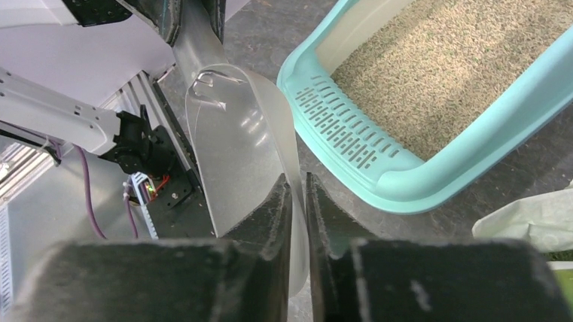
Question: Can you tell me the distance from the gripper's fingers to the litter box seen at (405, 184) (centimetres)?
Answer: About 24.3cm.

